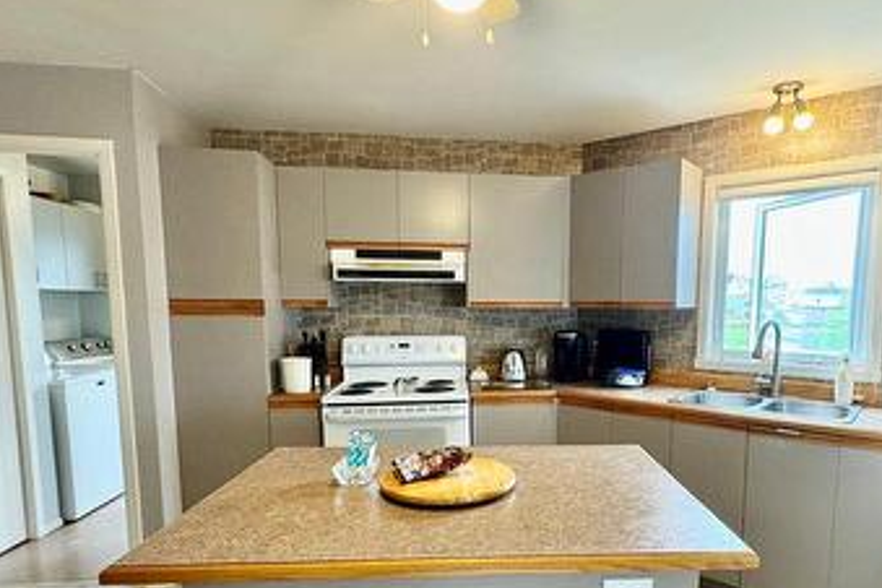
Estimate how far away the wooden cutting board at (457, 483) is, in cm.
141.5
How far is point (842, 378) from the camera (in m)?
2.721
